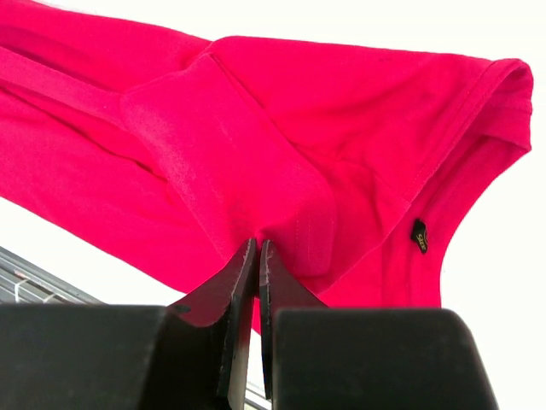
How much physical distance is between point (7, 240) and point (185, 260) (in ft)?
0.868

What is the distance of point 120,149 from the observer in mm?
294

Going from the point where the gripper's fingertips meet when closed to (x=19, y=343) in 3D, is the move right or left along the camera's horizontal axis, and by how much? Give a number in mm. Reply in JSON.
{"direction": "left", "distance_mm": 18}

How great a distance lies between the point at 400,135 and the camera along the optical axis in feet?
0.673

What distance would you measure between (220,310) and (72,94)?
275mm

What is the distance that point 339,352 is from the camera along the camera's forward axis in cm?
3.2

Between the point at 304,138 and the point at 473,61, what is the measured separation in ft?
0.348

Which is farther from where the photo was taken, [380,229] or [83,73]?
[83,73]

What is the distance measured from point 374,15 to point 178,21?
5.55 inches

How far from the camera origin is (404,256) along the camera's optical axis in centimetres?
23.5

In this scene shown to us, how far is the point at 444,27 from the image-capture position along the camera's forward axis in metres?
0.191

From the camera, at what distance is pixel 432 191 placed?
0.705 feet

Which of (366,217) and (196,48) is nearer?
(366,217)

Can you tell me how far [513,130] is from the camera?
0.188 m

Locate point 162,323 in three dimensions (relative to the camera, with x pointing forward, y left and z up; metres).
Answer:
(0.033, 0.011, -0.011)

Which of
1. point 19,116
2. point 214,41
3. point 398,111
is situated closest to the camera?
point 398,111

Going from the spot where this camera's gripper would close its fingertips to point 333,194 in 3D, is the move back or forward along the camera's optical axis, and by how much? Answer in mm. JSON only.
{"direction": "forward", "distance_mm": 61}

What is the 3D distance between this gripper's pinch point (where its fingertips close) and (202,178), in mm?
64

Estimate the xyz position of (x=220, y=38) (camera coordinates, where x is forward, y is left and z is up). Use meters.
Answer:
(0.228, 0.036, 0.118)

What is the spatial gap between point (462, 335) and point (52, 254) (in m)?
0.441

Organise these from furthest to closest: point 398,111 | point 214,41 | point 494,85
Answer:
1. point 214,41
2. point 398,111
3. point 494,85

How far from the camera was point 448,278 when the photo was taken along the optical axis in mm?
232

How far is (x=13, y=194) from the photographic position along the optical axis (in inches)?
14.27

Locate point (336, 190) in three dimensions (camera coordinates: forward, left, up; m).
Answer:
(0.212, -0.040, 0.012)

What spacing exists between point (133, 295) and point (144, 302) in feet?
0.048

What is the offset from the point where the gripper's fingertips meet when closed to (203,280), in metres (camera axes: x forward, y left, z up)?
(0.150, 0.056, -0.047)

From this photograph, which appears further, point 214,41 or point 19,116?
point 19,116
